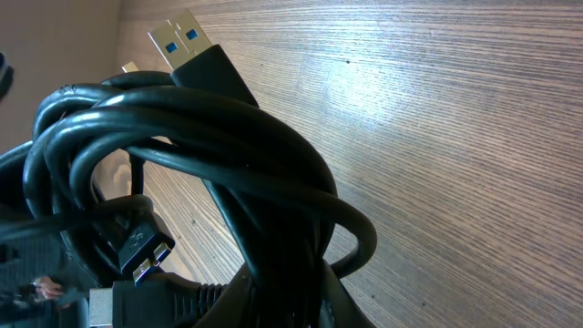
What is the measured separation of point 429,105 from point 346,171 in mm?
87

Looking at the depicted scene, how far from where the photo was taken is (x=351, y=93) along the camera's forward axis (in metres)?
0.261

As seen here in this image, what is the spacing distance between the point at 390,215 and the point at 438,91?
0.100 m

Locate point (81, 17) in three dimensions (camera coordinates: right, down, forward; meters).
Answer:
(-0.456, -0.321, 0.643)

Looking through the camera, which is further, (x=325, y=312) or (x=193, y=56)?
(x=193, y=56)

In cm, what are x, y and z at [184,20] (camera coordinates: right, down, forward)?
(-3.3, -4.6, 9.4)

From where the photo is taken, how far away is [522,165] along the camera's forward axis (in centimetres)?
17.9

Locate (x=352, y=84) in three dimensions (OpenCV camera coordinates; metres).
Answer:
(0.057, -0.070, 0.260)

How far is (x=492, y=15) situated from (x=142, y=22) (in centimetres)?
61.6

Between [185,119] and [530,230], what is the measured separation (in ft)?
0.677

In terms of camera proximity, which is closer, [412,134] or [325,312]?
[325,312]

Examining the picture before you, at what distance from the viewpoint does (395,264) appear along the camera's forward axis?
0.764 ft

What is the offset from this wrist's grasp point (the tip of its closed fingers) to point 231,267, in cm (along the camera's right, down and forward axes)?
(-7.3, 10.0, 28.7)

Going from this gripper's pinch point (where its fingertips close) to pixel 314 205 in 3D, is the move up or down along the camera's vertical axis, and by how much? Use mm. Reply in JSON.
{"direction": "up", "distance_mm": 23}

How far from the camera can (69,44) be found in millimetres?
647

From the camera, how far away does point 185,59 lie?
0.091 m

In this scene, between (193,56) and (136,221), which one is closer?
(193,56)

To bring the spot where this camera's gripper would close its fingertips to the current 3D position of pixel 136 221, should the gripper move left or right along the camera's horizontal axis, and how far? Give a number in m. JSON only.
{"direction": "left", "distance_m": 0.078}

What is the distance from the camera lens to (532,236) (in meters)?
0.176

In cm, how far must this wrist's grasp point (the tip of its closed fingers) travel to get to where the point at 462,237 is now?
16.1

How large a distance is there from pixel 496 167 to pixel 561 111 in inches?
1.75

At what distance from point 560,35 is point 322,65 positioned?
0.171 m

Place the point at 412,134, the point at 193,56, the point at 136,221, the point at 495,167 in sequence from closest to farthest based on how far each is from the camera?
the point at 193,56, the point at 136,221, the point at 495,167, the point at 412,134

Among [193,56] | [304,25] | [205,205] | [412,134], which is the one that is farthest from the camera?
[205,205]

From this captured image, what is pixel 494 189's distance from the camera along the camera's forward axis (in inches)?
7.43

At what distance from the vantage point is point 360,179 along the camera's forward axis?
25.5 cm

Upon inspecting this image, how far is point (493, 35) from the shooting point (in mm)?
189
